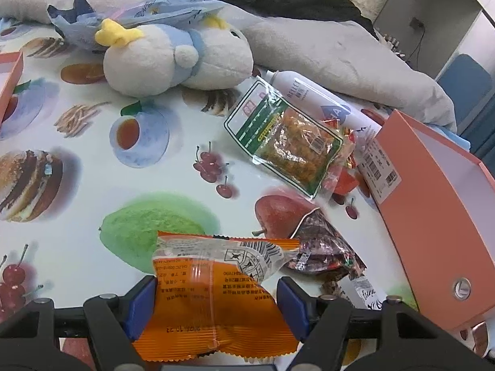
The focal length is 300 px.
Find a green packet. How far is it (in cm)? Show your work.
Pixel: (280, 138)
Opposite edges: (235, 105), (329, 169)
Span in pixels = √((329 - 235)² + (169 - 105)²) = 114 px
Real span ≈ 14.3 cm
Depth = focal length · real span / span in pixels = 300 · 14.3 / 114 = 37.6 cm
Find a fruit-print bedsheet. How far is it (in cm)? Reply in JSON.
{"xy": [90, 167], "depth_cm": 28.3}
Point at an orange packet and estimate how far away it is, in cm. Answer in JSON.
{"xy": [211, 301], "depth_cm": 14.2}
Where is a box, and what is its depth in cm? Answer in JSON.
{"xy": [465, 249], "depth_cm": 24.9}
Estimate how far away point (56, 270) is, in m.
0.206
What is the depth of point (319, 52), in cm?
56.7
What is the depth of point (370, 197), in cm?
41.4
